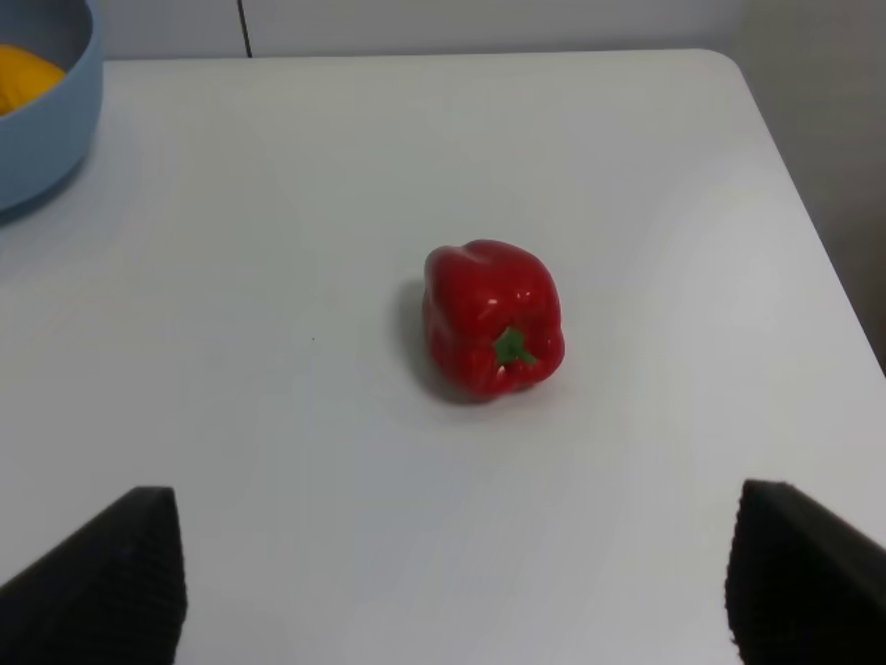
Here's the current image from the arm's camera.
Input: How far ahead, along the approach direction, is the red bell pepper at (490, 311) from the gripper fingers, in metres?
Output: 0.303
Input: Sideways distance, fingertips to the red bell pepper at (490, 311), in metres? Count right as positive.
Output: +0.023
